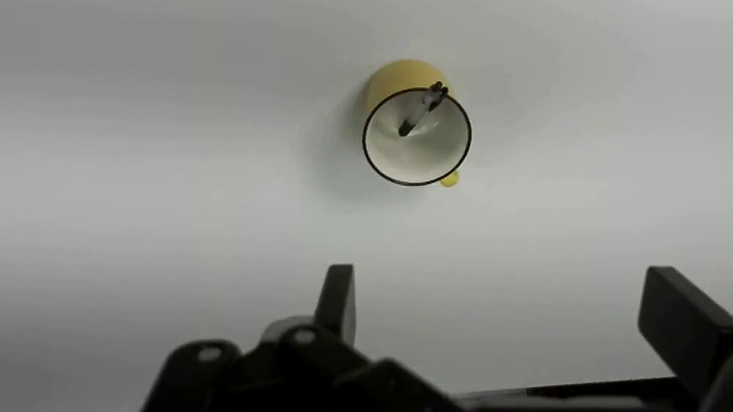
the point at (579, 87)/the dark pen @ (422, 110) closer to camera = dark pen @ (422, 110)
the point at (699, 80) depth value (mm) = 527
line length the point at (427, 79) to the dark pen @ (422, 110) (mm) = 27
camera depth of the point at (427, 79) (mm) = 464
